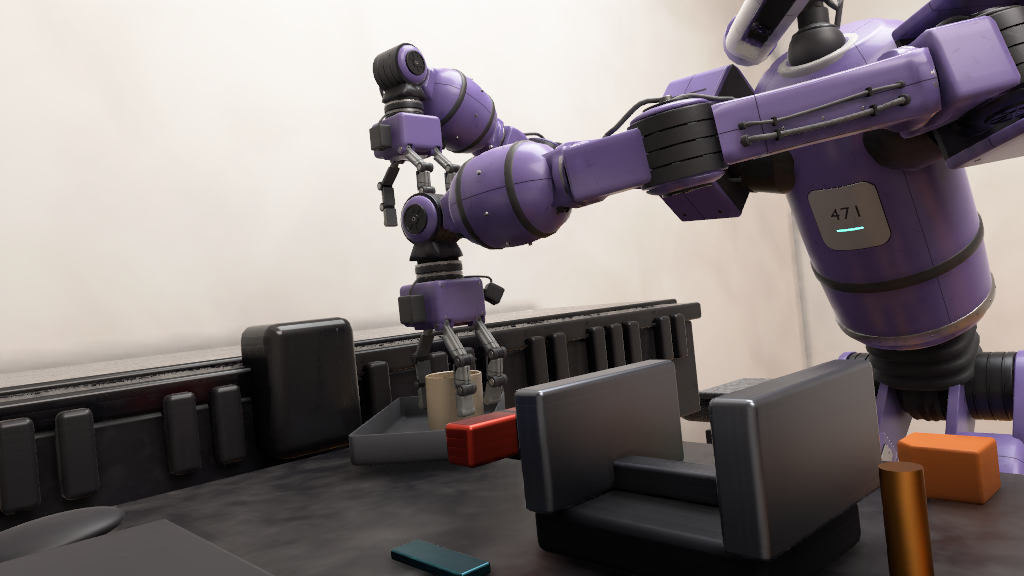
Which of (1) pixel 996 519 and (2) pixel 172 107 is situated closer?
(1) pixel 996 519

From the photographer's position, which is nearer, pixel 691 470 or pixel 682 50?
pixel 691 470

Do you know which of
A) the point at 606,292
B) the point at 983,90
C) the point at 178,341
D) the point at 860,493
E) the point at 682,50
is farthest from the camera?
the point at 682,50

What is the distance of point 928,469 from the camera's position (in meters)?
0.535

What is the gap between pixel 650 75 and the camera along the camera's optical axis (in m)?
2.737

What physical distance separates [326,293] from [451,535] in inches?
49.59

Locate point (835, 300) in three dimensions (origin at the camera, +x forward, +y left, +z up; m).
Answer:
(1.063, -0.485, -0.019)

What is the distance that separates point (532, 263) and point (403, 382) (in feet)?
3.766

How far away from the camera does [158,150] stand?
150.2cm

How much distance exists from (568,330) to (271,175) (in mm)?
812

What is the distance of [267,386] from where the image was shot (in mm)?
921

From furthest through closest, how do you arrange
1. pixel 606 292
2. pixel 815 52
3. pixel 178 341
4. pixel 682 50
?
pixel 682 50, pixel 606 292, pixel 178 341, pixel 815 52

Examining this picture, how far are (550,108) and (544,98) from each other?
0.127 feet

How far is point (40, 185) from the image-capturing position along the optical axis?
1.353 m

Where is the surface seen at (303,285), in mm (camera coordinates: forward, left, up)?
(1702, 501, 6)

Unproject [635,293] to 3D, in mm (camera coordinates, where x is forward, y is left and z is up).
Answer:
(2571, -448, -20)

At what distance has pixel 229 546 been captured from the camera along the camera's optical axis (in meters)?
0.592

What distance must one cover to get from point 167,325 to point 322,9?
87.5 cm

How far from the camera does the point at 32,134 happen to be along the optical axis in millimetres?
1351

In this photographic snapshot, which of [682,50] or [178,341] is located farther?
[682,50]

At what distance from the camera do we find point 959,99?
729mm

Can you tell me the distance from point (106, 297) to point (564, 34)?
166.0cm

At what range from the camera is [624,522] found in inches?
17.76
